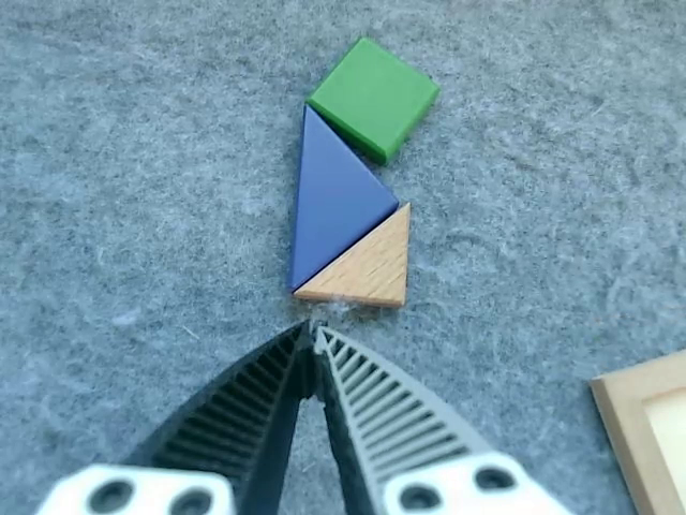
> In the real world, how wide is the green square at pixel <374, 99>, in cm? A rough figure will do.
Roughly 3cm.
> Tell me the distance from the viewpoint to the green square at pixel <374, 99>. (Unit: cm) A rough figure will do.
16cm or so.
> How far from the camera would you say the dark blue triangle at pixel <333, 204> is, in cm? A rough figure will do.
It's roughly 15cm from the lens.
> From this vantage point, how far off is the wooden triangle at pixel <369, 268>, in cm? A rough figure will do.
Its depth is about 15cm.
